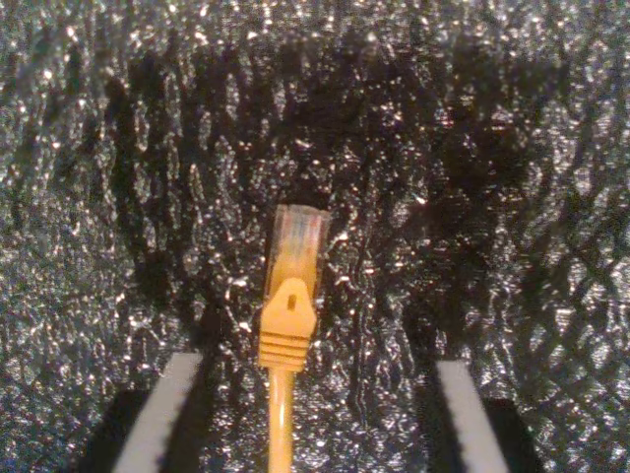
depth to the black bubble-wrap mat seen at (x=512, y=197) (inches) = 5
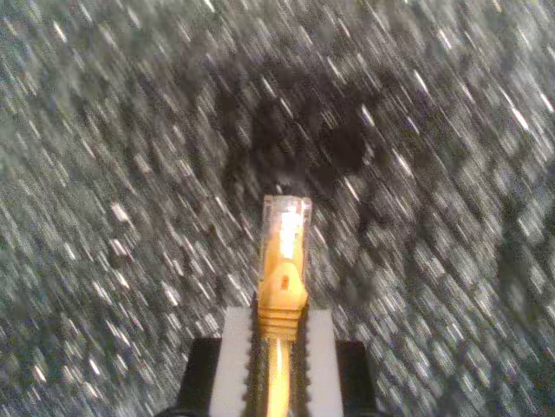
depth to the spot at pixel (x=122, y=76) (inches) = 6
